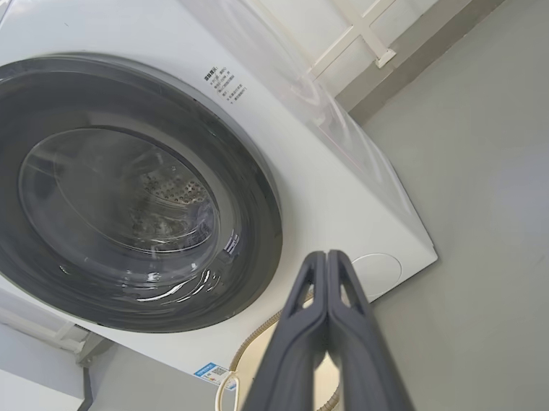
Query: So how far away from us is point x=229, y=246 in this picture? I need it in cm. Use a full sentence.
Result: The depth of point x=229, y=246 is 53.9 cm.
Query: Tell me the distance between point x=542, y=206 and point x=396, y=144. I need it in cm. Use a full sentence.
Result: Point x=542, y=206 and point x=396, y=144 are 49.0 cm apart.
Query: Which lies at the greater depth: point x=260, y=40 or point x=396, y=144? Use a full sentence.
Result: Given point x=260, y=40 and point x=396, y=144, the farther one from the lens is point x=396, y=144.
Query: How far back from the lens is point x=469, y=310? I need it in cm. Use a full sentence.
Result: The depth at point x=469, y=310 is 50.2 cm.
